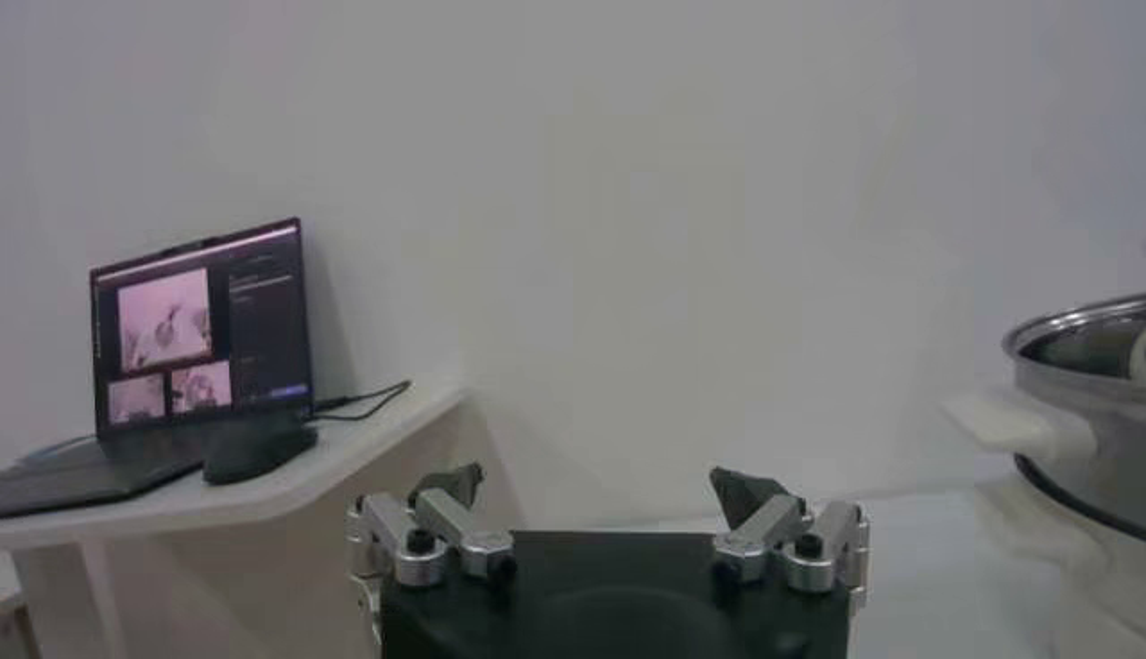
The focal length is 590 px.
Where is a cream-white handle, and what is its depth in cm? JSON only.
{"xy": [1009, 419], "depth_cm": 31.0}
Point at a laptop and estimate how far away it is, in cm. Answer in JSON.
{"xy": [201, 344], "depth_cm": 80.4}
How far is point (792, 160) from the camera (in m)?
0.646
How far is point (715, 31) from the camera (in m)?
0.649
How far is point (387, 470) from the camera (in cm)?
81.6
